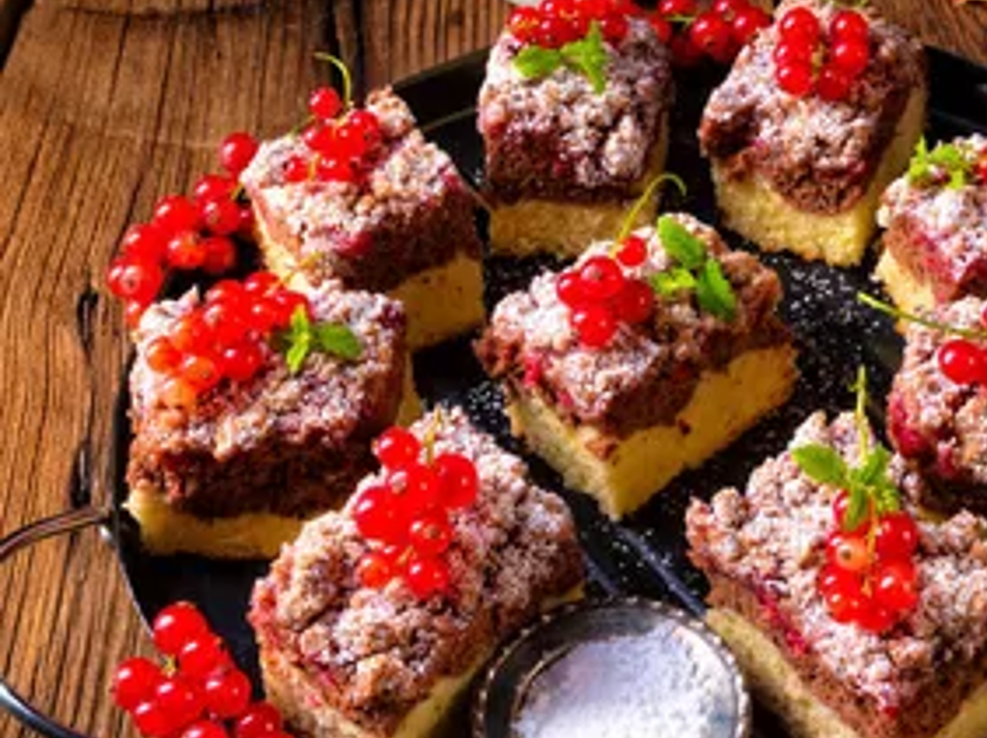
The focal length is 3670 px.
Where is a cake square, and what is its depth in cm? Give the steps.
Position in the image: (404, 638)
Edge pixels: (302, 732), (533, 484)
Span in the image = √((533 − 302)² + (732 − 484)²) = 339 px
Actual span ≈ 9.0 cm
Distance = focal length × actual span / span in the image = 3670 × 9.0 / 339 = 97.4 cm
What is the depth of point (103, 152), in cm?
123.6
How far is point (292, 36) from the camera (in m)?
1.285
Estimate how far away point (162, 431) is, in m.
1.026
